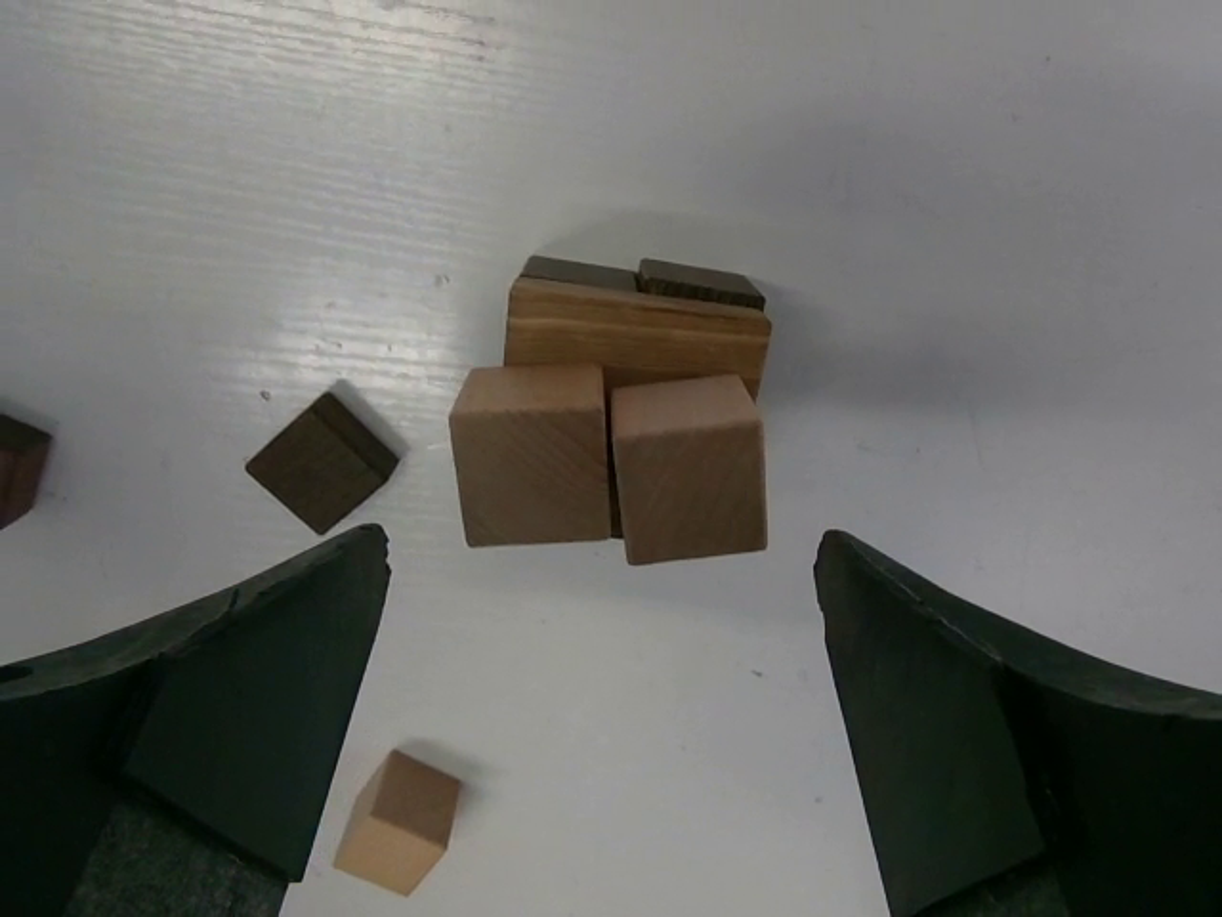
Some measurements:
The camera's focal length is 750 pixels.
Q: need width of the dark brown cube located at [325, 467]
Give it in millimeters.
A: 31
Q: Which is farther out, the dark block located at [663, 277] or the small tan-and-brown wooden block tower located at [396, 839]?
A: small tan-and-brown wooden block tower
